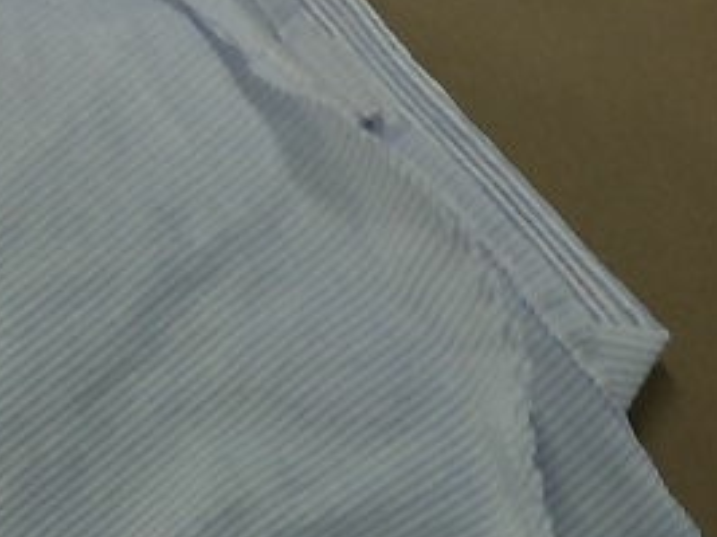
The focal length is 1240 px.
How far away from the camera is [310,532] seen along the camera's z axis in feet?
0.835

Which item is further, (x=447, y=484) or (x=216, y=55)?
(x=216, y=55)

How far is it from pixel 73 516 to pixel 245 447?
41mm

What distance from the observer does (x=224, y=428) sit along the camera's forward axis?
10.44 inches

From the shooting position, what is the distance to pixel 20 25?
285 mm

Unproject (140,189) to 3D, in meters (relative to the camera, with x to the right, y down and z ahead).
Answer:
(-0.048, -0.017, 0.276)

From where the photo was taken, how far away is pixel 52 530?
10.44 inches

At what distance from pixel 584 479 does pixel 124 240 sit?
112 mm

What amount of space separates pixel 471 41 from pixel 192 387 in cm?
9.8

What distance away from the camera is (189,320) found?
27.0cm

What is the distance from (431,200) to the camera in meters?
0.261

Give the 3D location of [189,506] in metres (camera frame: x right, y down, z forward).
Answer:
(-0.036, 0.050, 0.260)

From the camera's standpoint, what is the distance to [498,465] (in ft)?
0.816

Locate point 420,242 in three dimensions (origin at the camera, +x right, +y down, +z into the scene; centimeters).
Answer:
(1.3, -0.5, 25.9)

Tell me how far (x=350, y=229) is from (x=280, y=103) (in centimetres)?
3.2

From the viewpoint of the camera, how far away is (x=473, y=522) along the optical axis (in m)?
0.249

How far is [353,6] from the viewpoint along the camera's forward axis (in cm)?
28.0

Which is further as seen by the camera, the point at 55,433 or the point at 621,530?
the point at 55,433

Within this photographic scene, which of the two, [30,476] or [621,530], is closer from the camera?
[621,530]

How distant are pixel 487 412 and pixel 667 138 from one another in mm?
71

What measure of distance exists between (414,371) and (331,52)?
74mm
